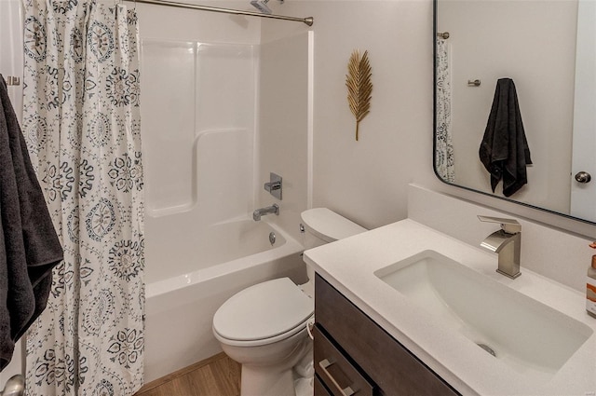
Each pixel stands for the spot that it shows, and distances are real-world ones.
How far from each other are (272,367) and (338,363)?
2.35 ft

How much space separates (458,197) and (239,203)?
1.73 metres

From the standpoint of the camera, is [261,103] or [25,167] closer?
[25,167]

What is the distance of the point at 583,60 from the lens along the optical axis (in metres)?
0.79

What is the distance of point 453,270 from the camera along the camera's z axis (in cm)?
97

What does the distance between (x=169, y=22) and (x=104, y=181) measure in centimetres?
130

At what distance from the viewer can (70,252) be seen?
1.30 metres

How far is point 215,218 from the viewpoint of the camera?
2432 millimetres

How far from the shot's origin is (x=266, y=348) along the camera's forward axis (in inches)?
52.8

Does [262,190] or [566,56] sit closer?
[566,56]

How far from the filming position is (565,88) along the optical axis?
825 mm

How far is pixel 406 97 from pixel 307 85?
2.32ft

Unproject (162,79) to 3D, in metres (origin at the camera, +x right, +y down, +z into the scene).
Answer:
(-0.87, -0.76, 2.13)

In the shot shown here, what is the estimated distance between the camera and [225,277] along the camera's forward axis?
1697 millimetres

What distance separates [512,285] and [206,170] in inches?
77.4

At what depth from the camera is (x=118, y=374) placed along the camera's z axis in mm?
1479

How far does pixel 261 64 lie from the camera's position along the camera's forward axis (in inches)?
95.7

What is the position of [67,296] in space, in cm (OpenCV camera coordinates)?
(-91, 39, 130)

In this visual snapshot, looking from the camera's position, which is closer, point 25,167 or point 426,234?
point 25,167

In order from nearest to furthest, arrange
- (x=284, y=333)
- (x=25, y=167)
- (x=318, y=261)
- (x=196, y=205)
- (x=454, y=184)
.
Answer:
(x=25, y=167) → (x=318, y=261) → (x=454, y=184) → (x=284, y=333) → (x=196, y=205)

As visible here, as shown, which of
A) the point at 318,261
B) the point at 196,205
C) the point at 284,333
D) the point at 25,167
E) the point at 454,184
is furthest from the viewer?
the point at 196,205

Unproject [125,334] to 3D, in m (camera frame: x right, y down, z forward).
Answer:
(-0.77, 0.60, 1.47)

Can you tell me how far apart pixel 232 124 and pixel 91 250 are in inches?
54.3
